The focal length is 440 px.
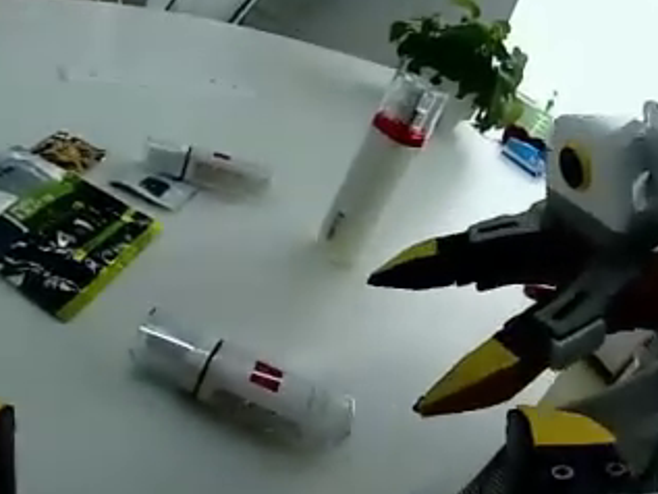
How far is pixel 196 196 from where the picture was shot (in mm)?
368

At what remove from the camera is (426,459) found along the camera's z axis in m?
0.251

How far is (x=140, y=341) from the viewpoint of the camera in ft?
0.700

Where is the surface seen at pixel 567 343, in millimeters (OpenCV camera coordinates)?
(110, 45, 176)

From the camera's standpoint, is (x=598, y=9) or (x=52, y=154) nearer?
(x=52, y=154)

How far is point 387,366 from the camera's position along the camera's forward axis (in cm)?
30.5

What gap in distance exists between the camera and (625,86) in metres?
1.889

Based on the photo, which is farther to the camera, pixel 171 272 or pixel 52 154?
pixel 52 154

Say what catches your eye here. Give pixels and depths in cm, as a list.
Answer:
- red label [266, 378]: 21.5 cm
- small gold sachet [69, 152]: 33.2 cm
- potted plant [463, 57]: 92.6 cm
- green-and-black packet [65, 243]: 25.2 cm
- round white table [214, 73]: 67.4 cm
- small white bottle [206, 165]: 37.0 cm

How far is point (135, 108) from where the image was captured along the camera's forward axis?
18.02 inches

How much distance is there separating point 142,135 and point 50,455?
1.126 ft

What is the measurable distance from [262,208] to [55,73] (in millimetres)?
343

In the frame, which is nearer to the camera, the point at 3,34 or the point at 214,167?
the point at 214,167

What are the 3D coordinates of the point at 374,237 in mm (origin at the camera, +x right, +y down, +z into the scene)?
(47, -9, 447)

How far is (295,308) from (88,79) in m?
0.408

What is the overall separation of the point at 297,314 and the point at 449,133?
2.912ft

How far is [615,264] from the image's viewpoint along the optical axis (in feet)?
0.644

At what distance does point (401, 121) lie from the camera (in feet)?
1.052
